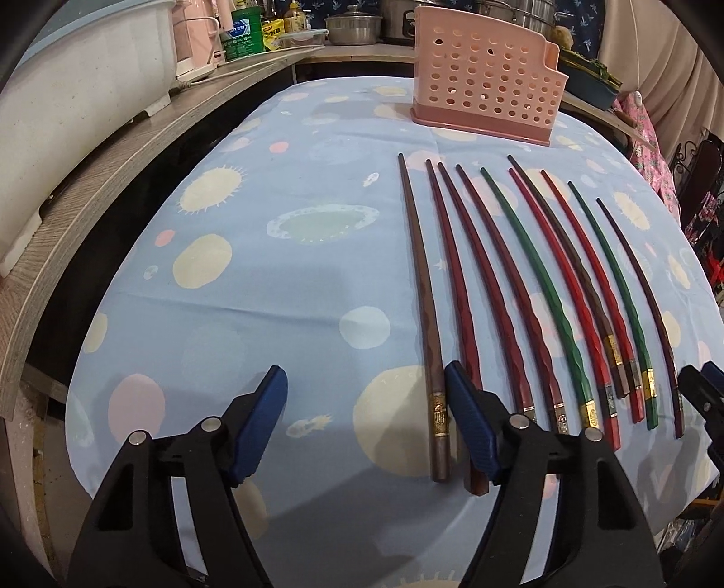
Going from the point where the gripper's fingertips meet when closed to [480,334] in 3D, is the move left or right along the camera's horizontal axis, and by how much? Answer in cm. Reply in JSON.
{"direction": "right", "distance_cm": 6.0}

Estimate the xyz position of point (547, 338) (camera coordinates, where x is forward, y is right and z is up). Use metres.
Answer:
(0.127, 0.101, -0.025)

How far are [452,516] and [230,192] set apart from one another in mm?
264

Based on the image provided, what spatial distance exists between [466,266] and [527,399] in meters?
0.083

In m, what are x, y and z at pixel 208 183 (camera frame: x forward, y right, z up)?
(0.219, -0.146, 0.104)

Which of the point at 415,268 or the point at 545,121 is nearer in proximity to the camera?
the point at 415,268

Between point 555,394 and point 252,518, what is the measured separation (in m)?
0.153

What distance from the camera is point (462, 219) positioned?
6.96 inches

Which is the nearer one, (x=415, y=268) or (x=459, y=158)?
(x=415, y=268)

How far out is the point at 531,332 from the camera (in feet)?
0.422

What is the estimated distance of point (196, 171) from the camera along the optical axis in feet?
0.775

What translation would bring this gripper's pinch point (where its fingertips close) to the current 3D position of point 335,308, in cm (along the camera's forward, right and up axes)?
(1.2, -1.4, 2.7)

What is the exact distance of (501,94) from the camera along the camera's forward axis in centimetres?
22.1

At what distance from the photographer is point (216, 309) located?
0.144 metres

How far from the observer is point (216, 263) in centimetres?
16.3

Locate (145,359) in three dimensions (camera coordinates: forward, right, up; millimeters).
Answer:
(125, -129, -40)

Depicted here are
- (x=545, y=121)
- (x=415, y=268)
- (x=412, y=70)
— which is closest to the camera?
(x=415, y=268)

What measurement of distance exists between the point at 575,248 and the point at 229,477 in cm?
24.0

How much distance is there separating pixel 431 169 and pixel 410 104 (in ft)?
0.612

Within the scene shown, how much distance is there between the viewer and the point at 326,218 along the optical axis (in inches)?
7.13

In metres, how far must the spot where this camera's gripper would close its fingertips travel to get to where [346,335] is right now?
0.016

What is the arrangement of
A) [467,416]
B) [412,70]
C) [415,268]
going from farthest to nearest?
[412,70] → [415,268] → [467,416]

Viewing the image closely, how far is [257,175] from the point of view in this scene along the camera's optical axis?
0.218m

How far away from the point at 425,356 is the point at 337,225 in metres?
0.100

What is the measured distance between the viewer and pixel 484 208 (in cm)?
18.1

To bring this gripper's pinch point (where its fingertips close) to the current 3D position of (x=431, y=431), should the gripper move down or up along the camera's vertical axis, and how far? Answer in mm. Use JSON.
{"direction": "down", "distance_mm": 25}

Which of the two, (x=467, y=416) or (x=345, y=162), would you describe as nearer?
(x=467, y=416)
